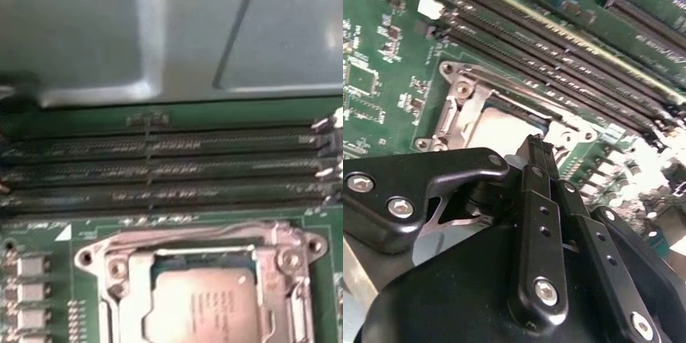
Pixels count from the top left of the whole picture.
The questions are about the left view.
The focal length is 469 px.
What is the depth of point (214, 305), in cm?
18.2
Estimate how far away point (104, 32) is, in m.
0.144
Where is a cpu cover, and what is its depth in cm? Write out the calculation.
Pixel: (298, 305)
Edges: (100, 323), (311, 314)
Size in pixels = sqrt((311 - 100)**2 + (323 - 314)**2) = 211 px
Physical size ~ 8.4 cm
Depth = focal length * physical size / size in pixels = 469 * 8.4 / 211 = 18.7 cm
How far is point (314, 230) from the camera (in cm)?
19.4
